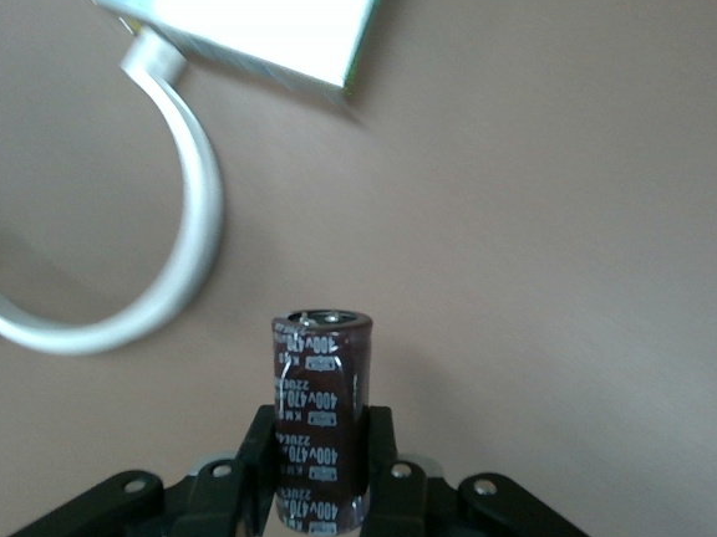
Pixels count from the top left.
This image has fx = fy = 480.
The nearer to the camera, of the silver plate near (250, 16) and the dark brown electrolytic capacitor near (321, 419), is the dark brown electrolytic capacitor.
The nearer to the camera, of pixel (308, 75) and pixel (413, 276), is pixel (308, 75).
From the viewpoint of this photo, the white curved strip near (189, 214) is 24.6 centimetres away.
